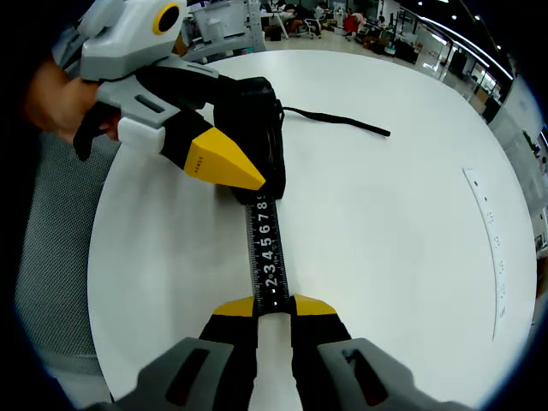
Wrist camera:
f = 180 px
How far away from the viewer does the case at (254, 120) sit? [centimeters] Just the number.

10.2

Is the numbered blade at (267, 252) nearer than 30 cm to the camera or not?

yes

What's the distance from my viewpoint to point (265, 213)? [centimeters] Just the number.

13.0

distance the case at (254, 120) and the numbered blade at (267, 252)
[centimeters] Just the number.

8.6

